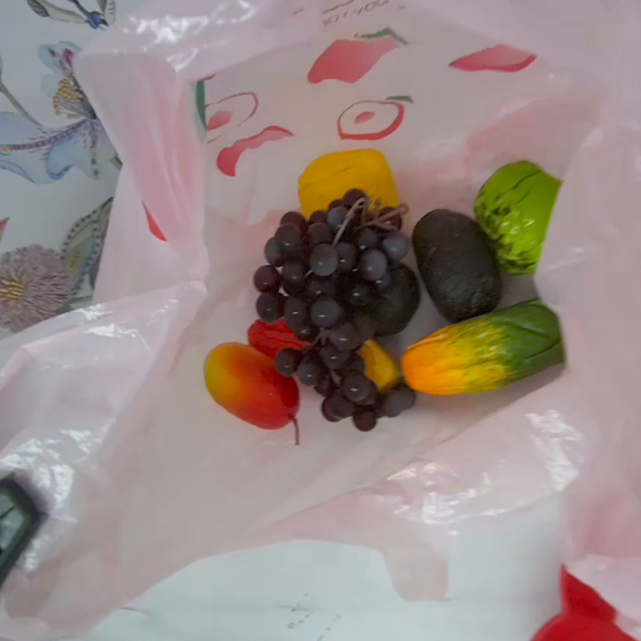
A caption banner slides in from one edge of the photo. From which edge, top or bottom, must it come to cover the yellow fruit at pixel column 337, row 173 before the orange-red fruit at pixel column 249, row 389?
Answer: top
If the photo were rotated 180 degrees, would the yellow fruit at pixel column 337, row 173 be to the left or right of the dark avocado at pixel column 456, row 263?
Answer: right
If a plate must go to the left of both the yellow fruit at pixel column 337, row 173 and the dark avocado in the image, which one must it go beside, the yellow fruit at pixel column 337, row 173 or the dark avocado?
Answer: the yellow fruit
Would shoving the bag at pixel column 58, row 415 leftward bring it closer to the middle of the picture?
Answer: no
